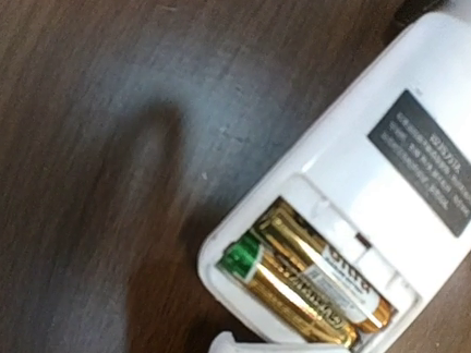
Q: Along the viewing direction, how far away is the battery at (x=281, y=289) in mm?
A: about 84 millimetres
Q: To grasp the battery at (x=281, y=289), what opening width is needed in mm?
A: about 11 millimetres
